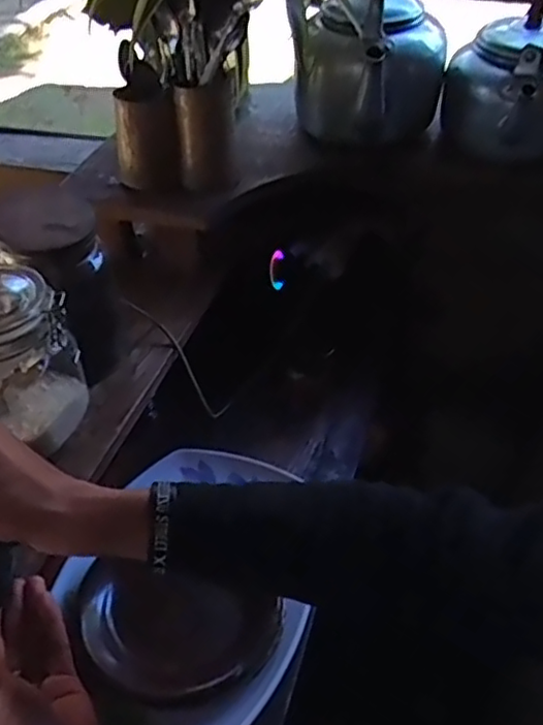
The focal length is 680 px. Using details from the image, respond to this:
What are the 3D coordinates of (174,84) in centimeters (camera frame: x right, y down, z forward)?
(-10.3, -29.6, 73.6)

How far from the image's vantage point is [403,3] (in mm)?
839

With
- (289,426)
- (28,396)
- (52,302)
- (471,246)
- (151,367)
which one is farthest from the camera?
(471,246)

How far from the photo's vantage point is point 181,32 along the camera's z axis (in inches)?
27.99

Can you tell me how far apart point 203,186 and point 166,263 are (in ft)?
0.364

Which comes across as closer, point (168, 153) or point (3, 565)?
point (3, 565)

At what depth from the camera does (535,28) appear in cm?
82.1

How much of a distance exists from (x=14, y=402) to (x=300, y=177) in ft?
1.483

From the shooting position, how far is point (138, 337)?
0.738 metres

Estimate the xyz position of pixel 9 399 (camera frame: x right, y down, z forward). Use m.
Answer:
(-0.245, 0.034, 0.630)

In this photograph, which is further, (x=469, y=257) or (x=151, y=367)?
(x=469, y=257)

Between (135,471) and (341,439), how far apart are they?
254mm

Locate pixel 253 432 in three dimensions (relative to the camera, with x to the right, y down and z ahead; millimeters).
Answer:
(-22, 84, 811)

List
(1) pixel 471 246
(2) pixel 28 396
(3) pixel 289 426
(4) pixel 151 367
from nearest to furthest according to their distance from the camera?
(2) pixel 28 396, (4) pixel 151 367, (3) pixel 289 426, (1) pixel 471 246

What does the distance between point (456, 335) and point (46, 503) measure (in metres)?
0.842

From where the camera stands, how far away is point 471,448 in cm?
125.5

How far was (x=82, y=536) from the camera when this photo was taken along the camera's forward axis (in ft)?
1.265

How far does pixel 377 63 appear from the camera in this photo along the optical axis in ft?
2.489

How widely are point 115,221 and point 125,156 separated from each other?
0.073 meters

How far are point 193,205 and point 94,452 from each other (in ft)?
1.064

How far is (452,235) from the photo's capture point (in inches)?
38.97

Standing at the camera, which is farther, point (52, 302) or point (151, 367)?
point (151, 367)

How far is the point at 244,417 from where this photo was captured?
0.810 metres
